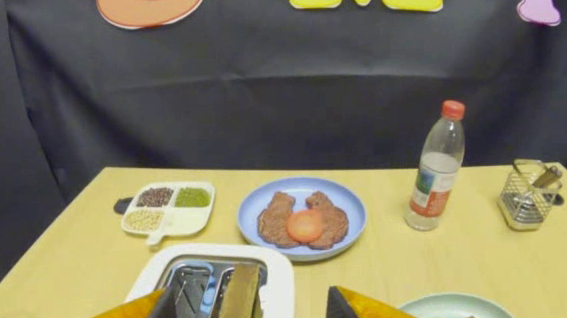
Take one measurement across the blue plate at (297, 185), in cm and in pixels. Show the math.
True size ≈ 21.0 cm
Edge pixels: (238, 219), (366, 219)
Size in the image = 366 - 238 = 128 px
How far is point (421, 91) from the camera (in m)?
0.696
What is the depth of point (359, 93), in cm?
71.9
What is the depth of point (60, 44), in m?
0.670
